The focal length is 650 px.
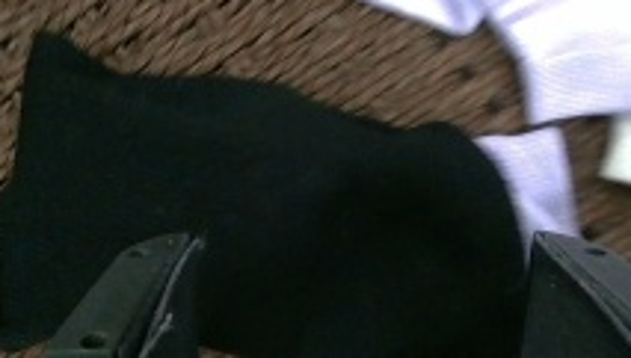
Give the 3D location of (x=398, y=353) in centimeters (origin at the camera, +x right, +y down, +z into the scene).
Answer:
(2.1, 4.3, 15.7)

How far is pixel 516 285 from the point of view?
0.15 m

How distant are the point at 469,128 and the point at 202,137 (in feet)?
0.25

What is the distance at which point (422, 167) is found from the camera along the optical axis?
152 millimetres

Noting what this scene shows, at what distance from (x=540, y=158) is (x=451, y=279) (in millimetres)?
42

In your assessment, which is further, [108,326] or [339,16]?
[339,16]

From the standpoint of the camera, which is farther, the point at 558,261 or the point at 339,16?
the point at 339,16

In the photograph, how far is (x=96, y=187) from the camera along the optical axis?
0.14m

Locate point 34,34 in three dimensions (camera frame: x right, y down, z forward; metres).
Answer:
(-0.074, -0.038, 0.170)

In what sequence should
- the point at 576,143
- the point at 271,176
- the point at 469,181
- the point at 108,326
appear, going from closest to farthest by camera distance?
the point at 108,326, the point at 271,176, the point at 469,181, the point at 576,143

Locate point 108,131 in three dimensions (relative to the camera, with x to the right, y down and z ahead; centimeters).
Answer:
(-4.4, -1.0, 13.6)

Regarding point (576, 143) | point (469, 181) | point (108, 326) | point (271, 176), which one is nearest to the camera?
point (108, 326)

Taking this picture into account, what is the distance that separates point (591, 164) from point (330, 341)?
3.37 inches

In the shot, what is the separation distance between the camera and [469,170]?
15.6 centimetres

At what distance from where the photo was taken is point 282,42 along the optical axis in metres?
0.17

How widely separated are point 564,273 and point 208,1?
12.0 cm

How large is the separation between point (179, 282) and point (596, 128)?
13.1 centimetres

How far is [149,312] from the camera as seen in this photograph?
0.08 m

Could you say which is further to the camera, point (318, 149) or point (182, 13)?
point (182, 13)

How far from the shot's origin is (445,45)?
6.87 inches

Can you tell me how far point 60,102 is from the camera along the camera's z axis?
13.9cm

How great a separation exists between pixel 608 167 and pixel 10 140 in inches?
6.28

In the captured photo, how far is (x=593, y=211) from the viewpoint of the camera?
7.00 inches
